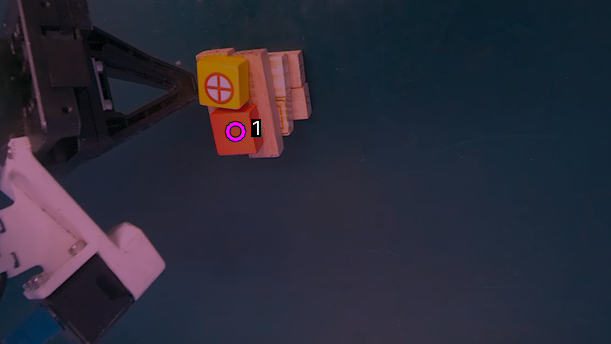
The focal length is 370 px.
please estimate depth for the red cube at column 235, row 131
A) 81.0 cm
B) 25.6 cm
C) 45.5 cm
B
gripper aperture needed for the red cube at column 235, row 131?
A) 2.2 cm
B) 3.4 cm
B
